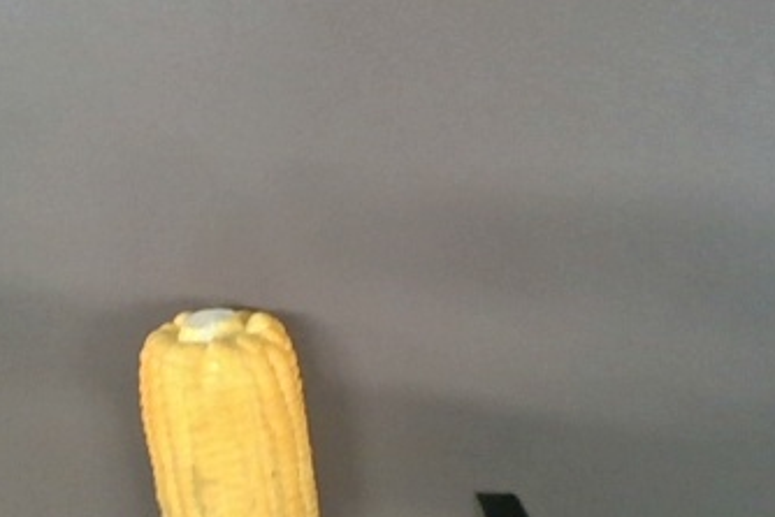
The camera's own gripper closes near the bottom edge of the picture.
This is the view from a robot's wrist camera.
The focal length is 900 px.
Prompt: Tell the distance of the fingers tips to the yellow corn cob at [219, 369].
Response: 106 mm.

